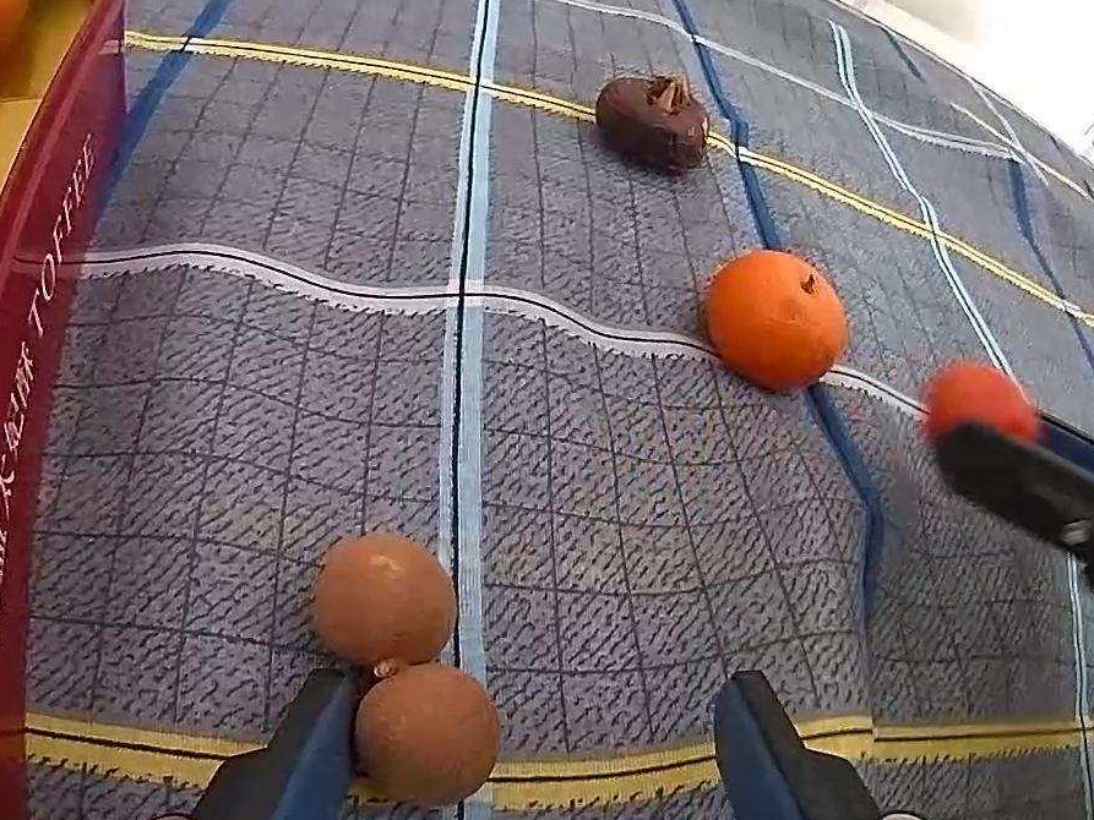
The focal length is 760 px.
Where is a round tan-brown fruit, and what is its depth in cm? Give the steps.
Location: (424, 723)
Opposite edges: (354, 736), (497, 736)
Apparent size = 497 - 354 = 143 px
True size: about 2.2 cm
Depth = focal length * true size / apparent size = 760 * 2.2 / 143 = 11.7 cm
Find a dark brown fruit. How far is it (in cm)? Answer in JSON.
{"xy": [649, 116], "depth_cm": 21.8}
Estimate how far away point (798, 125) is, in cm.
29.7
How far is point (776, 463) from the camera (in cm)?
18.1
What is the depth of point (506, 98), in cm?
23.3
